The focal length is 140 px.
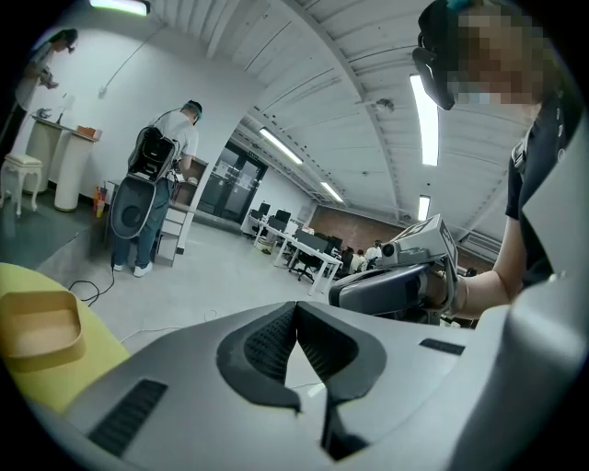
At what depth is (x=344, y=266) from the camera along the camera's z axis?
369.8cm

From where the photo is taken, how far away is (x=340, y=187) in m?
4.39

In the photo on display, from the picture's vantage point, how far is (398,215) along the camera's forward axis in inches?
150.95

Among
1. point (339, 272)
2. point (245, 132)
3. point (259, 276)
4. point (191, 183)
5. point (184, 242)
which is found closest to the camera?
point (191, 183)

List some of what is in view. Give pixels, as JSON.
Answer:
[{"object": "backpack", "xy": [152, 197]}, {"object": "container", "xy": [38, 330]}]

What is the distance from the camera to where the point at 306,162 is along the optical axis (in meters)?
3.38

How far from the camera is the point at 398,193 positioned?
9.674 feet

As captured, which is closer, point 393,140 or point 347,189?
point 393,140

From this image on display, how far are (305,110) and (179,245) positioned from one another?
2889 mm

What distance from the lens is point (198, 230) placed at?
2978 millimetres

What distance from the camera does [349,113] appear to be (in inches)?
62.72

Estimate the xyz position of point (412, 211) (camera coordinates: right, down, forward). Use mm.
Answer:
(3376, -694, 3239)

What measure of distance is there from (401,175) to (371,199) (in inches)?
71.81

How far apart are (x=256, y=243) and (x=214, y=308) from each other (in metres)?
3.01

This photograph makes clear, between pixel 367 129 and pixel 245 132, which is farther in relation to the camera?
pixel 245 132

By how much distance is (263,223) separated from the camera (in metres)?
3.88

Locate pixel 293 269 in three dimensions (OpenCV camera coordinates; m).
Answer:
(-0.035, 0.812, 3.270)

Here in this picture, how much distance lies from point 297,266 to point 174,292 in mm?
3122
